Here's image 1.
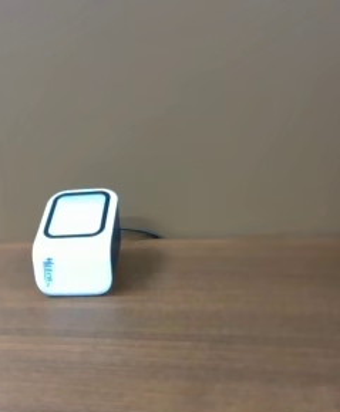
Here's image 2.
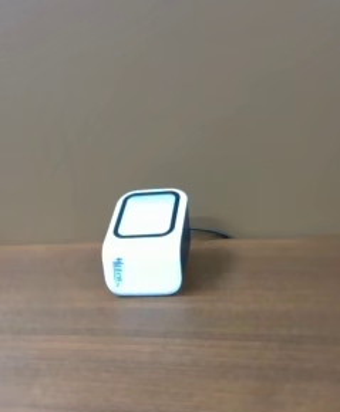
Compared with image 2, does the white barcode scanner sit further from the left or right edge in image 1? right
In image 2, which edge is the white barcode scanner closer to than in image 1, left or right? right
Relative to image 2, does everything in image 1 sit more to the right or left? left
